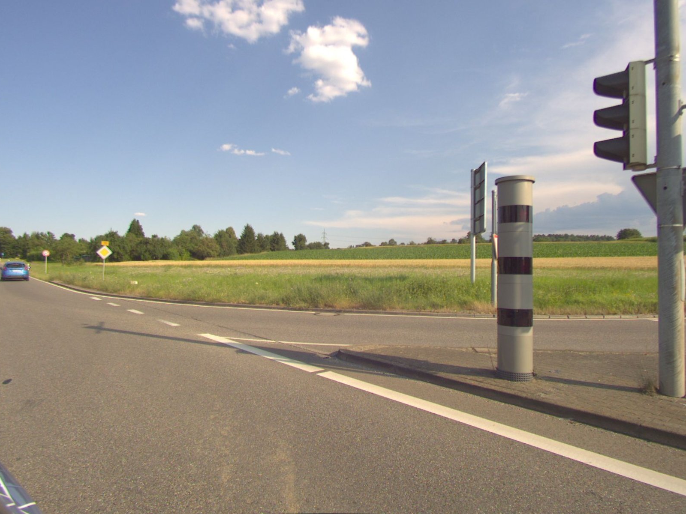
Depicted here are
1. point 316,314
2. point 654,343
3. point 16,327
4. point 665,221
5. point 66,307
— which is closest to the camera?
point 665,221

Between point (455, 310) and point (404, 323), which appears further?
point (455, 310)

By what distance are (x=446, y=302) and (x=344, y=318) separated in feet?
13.8

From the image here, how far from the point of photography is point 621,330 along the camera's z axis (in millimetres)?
9631

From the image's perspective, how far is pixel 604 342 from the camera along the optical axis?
8.11 m

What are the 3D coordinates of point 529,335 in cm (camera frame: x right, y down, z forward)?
(384, 158, 891)

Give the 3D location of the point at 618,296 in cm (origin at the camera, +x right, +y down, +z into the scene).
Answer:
(836, 118, 1322)

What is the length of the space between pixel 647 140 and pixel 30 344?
981 cm

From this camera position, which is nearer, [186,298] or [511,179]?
[511,179]

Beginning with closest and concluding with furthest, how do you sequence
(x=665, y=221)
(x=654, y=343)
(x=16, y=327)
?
1. (x=665, y=221)
2. (x=654, y=343)
3. (x=16, y=327)

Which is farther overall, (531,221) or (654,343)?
(654,343)

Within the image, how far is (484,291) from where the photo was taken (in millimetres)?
15562

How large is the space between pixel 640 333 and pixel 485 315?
3.59m

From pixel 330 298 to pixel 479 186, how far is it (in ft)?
24.9

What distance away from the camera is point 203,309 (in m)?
14.3

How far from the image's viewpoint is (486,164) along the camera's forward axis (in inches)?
614

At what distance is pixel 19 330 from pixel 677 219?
11759 mm

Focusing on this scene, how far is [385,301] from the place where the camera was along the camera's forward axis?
12992 mm

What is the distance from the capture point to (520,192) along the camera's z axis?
5.07 metres

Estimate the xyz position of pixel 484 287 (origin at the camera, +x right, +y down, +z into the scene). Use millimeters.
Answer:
(5093, 1076, 15578)

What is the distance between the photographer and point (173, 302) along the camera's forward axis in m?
15.7

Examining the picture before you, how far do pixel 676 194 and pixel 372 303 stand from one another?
9007 millimetres

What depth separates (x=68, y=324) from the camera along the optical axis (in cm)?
1024
